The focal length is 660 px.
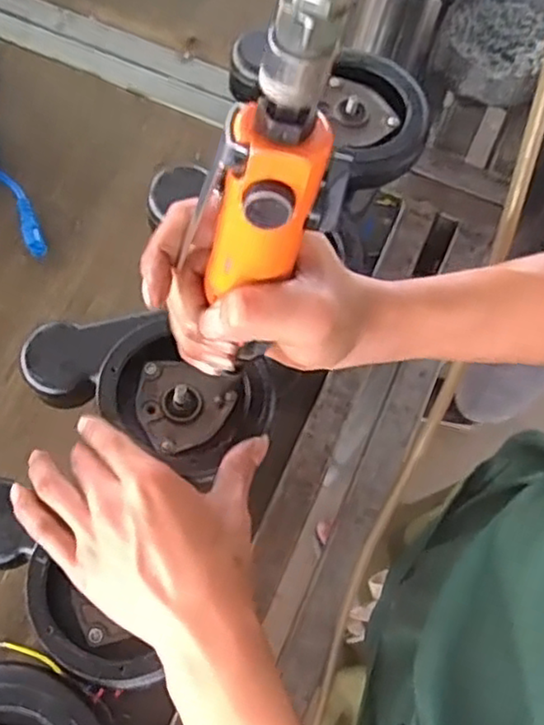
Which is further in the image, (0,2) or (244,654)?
(0,2)

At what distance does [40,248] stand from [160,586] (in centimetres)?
44.2

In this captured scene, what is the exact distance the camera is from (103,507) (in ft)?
1.113

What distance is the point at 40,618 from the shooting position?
1.163 feet

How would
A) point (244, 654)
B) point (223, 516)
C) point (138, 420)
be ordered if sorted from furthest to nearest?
1. point (138, 420)
2. point (223, 516)
3. point (244, 654)

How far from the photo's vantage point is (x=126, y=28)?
2.679 feet

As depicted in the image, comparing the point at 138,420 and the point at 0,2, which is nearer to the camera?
the point at 138,420

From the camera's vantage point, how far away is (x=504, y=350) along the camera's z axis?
371mm

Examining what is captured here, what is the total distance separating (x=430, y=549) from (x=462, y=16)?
63.9 centimetres

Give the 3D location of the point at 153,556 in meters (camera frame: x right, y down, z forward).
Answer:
(-0.062, 0.102, 0.324)

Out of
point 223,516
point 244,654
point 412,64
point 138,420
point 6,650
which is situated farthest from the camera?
point 412,64

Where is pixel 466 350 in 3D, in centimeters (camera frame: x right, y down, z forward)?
(9.9, -0.2, 36.6)

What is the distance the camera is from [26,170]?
0.709 meters

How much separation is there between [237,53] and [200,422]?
311 mm

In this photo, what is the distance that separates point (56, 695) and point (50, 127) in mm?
611

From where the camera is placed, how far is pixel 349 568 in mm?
572

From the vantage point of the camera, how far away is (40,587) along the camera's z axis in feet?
1.189

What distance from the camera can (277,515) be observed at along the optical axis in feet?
1.843

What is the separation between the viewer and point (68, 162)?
722mm

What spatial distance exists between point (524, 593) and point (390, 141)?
359 millimetres

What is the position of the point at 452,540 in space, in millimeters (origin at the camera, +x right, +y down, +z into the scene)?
(120, 125, 460)

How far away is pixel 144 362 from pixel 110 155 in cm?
37.0

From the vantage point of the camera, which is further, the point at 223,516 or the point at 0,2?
the point at 0,2
